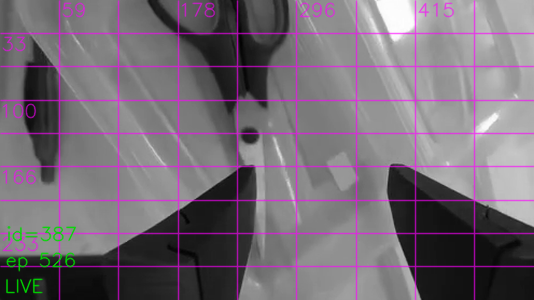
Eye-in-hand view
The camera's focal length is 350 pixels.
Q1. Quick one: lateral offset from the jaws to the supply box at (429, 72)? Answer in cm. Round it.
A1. Right 8 cm

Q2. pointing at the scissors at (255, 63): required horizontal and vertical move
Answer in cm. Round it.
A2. Left 4 cm / up 2 cm

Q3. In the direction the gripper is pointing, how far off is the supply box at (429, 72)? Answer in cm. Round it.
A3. 16 cm

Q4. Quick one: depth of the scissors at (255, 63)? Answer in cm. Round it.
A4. 20 cm

